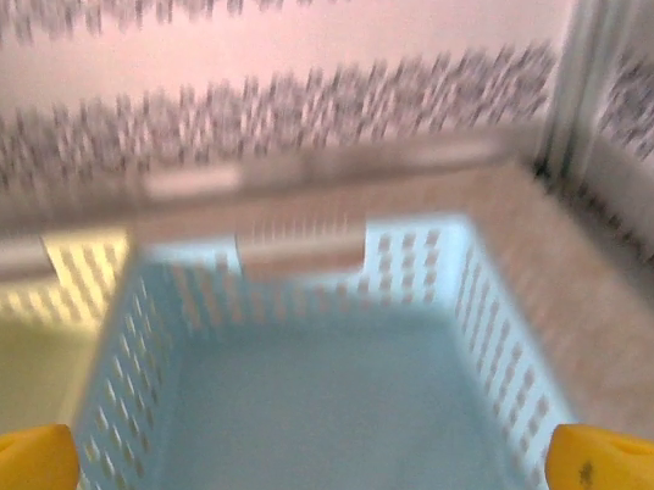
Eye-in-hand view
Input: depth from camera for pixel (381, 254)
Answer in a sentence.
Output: Pixel (381, 254) has a depth from the camera of 32.2 centimeters.
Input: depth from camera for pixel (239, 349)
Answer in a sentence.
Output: Pixel (239, 349) has a depth from the camera of 32.6 centimeters.
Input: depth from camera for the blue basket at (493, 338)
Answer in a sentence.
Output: The blue basket at (493, 338) has a depth from the camera of 28.2 centimeters.
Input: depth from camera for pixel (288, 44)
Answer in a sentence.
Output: Pixel (288, 44) has a depth from the camera of 43.1 centimeters.
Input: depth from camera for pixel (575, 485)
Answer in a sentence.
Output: Pixel (575, 485) has a depth from the camera of 8.5 centimeters.
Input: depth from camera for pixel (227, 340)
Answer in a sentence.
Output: Pixel (227, 340) has a depth from the camera of 33.1 centimeters.
